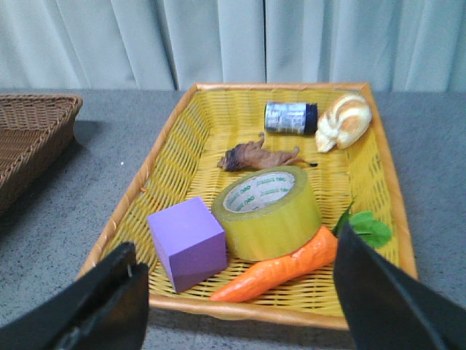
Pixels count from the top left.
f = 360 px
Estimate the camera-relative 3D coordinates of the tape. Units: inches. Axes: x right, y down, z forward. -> [1.4, 1.7, 13.2]
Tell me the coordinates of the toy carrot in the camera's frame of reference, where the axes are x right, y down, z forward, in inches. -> [1.9, 3.8, 13.4]
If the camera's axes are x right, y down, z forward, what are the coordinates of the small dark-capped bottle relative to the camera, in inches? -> [3.6, -2.9, 21.8]
